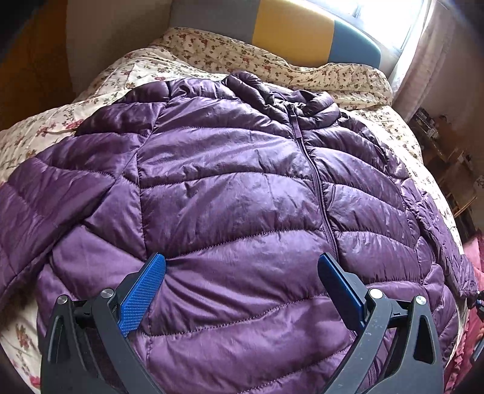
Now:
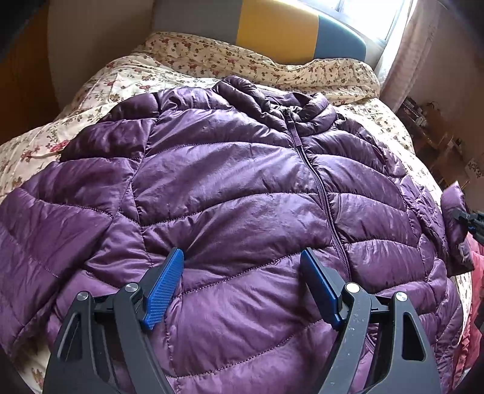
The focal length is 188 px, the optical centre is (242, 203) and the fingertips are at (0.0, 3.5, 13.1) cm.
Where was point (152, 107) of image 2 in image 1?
[163, 93]
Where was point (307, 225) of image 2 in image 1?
[298, 205]
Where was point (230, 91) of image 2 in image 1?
[237, 84]
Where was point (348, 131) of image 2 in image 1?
[351, 129]
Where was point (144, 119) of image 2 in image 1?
[155, 103]
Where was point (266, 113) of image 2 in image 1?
[269, 105]
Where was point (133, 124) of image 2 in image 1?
[145, 106]
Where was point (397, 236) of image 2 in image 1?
[393, 233]
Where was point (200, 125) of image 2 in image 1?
[205, 111]
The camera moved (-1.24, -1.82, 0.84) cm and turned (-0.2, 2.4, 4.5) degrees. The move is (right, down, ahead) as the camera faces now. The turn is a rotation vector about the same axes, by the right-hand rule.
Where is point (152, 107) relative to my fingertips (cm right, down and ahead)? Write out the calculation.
Same point in image 1: (163, 93)
Lens distortion: too large to triangulate
Depth by eye ≈ 15.2 cm
Right of the camera ≈ -8.9 cm
Down from the camera ≈ -9.5 cm
Offset = (right, down, depth) − fingertips = (-8.9, -9.5, 15.2) − (0.0, 3.5, 13.1) = (-8.9, -13.0, 2.1) cm
Would closing now pinch that exact spot? no
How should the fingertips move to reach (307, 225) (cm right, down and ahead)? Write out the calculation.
Same point in image 1: (298, 205)
Lens distortion: small
With the camera's turn undone = (298, 205) rotated by (0.2, -2.4, -4.5) degrees = (289, 200)
Parallax in y = 200 − 225 = -25 px
Pixels from centre = 200 − 203 = -3 px
Depth = (focal length × move down − pixels from centre × move ahead) / parallax = (188 × (-1.82) − (-3) × 0.84) / (-25) = (-342.16 − (-2.52)) / (-25) = -339.64 / (-25) = 13.6 cm
Right of the camera ≈ 5.0 cm
Down from the camera ≈ 1.7 cm
Offset = (right, down, depth) − fingertips = (5.0, 1.7, 13.6) − (0.0, 3.5, 13.1) = (5.0, -1.8, 0.5) cm
Would closing now pinch that exact spot? no
